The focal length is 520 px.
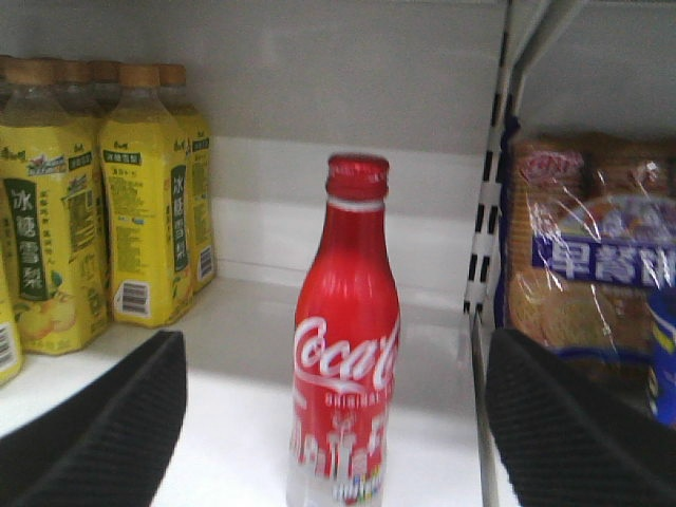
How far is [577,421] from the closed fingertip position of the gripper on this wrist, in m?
0.054

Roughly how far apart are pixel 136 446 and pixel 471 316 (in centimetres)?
46.5

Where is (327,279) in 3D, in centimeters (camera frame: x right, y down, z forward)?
(-0.5, 1.9, 23.6)

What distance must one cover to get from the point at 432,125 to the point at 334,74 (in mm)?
103

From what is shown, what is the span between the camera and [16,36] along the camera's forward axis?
54.1 centimetres

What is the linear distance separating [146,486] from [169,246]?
0.362 metres

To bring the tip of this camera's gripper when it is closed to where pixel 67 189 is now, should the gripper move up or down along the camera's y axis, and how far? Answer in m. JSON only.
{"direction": "up", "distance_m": 0.065}

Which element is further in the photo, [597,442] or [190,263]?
[190,263]

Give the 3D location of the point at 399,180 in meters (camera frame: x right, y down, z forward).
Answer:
(0.059, -0.057, 0.504)

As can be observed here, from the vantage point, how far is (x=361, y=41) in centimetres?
47.3

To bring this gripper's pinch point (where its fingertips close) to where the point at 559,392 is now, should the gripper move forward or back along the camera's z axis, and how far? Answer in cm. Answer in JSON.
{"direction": "back", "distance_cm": 3.3}

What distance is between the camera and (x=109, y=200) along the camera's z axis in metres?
0.422

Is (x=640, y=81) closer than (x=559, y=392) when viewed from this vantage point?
No

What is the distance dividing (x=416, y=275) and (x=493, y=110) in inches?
6.84

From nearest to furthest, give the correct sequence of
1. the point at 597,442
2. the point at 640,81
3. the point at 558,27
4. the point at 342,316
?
1. the point at 597,442
2. the point at 342,316
3. the point at 558,27
4. the point at 640,81

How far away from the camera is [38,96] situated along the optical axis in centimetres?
37.7

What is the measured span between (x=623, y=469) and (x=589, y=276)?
0.361m

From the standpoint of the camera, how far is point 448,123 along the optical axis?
47.9cm

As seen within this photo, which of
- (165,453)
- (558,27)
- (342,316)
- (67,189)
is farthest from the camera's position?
(67,189)

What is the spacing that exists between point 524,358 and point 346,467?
184 millimetres

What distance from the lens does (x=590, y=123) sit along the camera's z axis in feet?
1.447

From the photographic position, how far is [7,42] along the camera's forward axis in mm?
544

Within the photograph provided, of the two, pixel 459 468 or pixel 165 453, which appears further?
pixel 459 468

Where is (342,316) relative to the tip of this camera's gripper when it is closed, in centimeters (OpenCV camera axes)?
(0.2, 0.5, 11.4)

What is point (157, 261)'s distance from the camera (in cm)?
43.2

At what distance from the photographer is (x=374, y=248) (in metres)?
0.236

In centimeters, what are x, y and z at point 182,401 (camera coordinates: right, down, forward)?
(-3.3, 3.5, 11.1)
